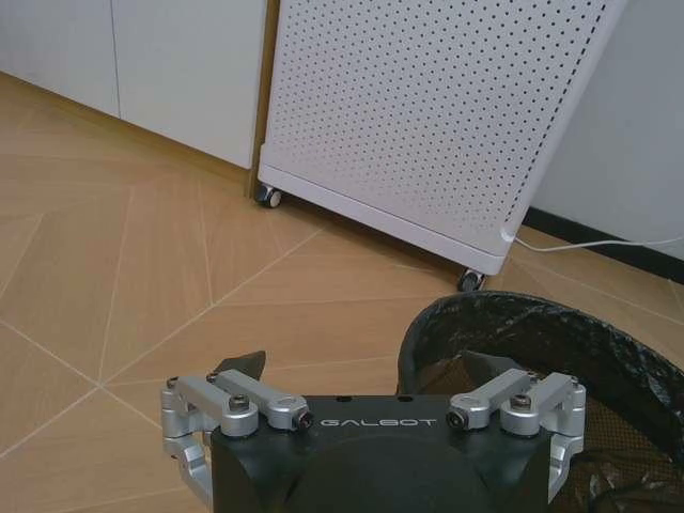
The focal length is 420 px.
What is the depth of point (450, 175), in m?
0.75
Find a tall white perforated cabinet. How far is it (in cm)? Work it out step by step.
Location: (428, 119)
Endpoints: (277, 28), (555, 149)
Span in the image = sqrt((555 - 277)^2 + (149 - 28)^2) = 303 px
True span: about 54.3 cm
Depth = focal length * true span / span in the image = 420 * 54.3 / 303 = 75.3 cm
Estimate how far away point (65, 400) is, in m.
0.47
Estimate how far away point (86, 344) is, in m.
0.54
